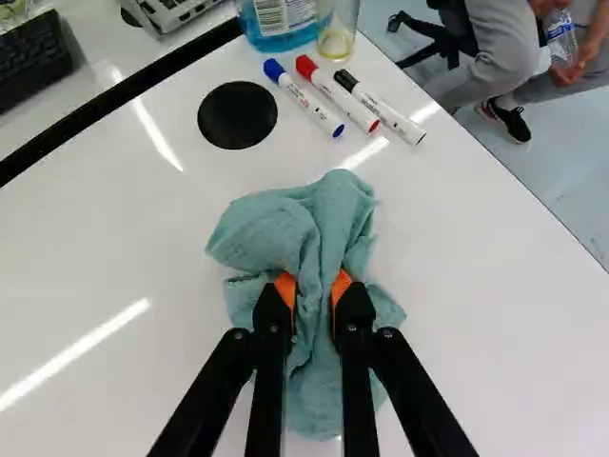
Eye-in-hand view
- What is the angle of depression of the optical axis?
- 75°
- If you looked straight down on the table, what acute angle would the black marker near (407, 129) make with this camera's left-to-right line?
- 42°
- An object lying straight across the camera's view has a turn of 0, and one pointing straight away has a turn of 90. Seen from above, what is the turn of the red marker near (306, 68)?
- 47°
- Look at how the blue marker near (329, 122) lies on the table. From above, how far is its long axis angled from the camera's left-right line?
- 48°
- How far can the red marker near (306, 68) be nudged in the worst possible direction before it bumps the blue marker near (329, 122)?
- 1cm
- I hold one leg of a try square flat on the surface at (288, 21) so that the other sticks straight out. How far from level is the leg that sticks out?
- 1°
